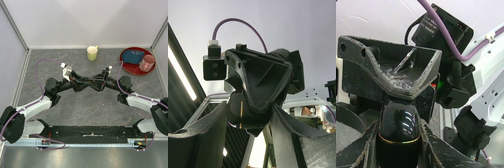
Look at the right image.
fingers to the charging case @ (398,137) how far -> Approximately 0.037 metres.
